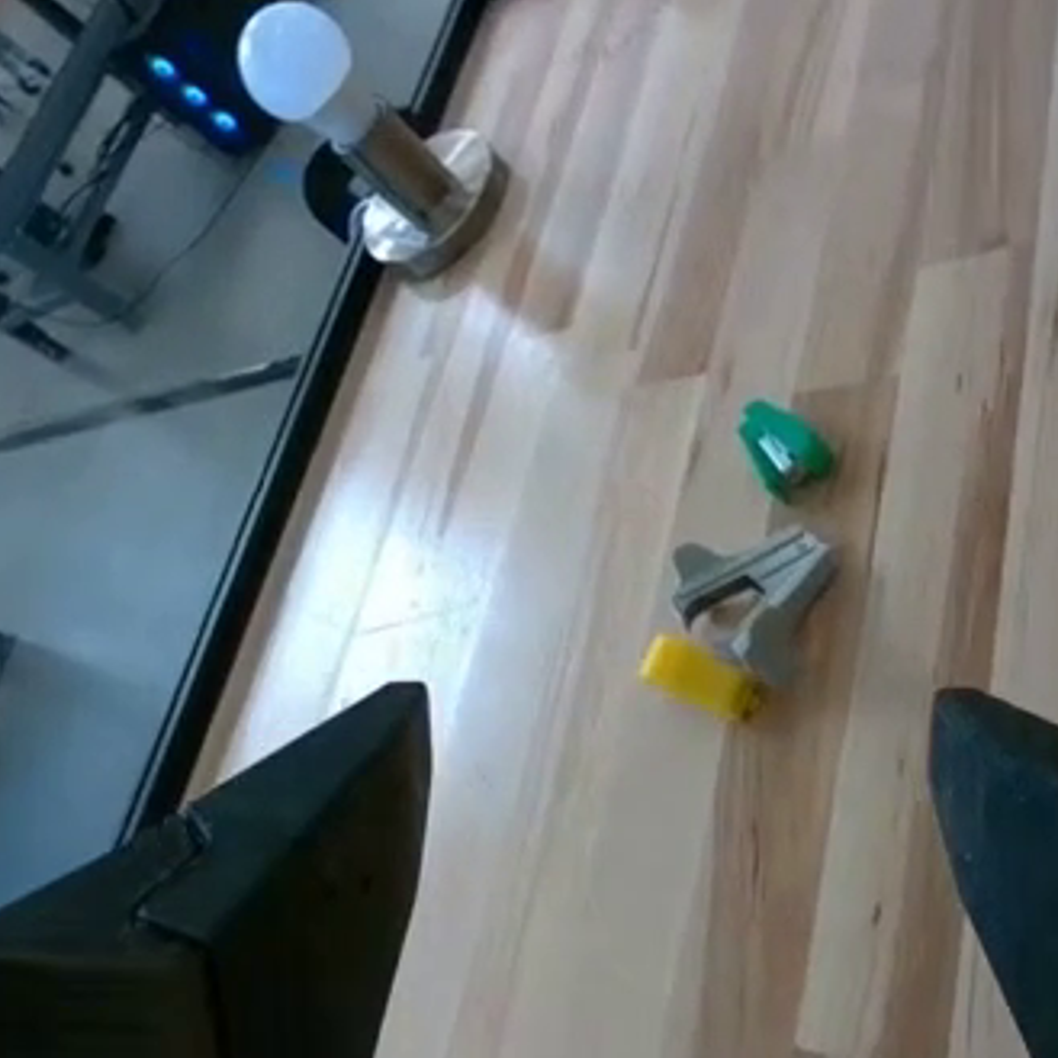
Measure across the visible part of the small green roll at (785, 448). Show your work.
True size ≈ 3.7 cm
Edge pixels: (758, 401), (807, 484)
Size in pixels = √((807 − 758)² + (484 − 401)²) = 96 px
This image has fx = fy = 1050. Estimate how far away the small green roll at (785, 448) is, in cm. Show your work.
Distance = focal length × true size ÷ size in pixels = 1050 × 3.7 ÷ 96 = 40.5 cm
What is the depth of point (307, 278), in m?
3.012
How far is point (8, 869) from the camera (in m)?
2.443
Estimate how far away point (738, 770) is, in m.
0.350
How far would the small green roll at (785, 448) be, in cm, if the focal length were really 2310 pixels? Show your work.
Distance = focal length × true size ÷ size in pixels = 2310 × 3.7 ÷ 96 = 89.0 cm
